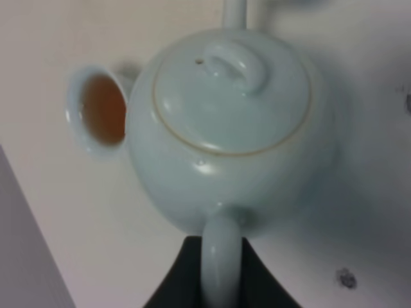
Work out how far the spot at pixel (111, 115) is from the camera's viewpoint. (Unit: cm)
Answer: The spot at pixel (111, 115) sits about 25.2 centimeters away.
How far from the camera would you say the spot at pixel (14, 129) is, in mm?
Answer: Roughly 374 millimeters from the viewpoint.
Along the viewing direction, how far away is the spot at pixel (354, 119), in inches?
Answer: Roughly 7.3 inches from the viewpoint.
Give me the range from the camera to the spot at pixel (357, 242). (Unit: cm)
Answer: Roughly 20.5 centimeters from the viewpoint.
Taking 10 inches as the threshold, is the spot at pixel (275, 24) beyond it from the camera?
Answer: No.
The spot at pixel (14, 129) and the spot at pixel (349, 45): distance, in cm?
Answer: It's about 31.6 centimeters.
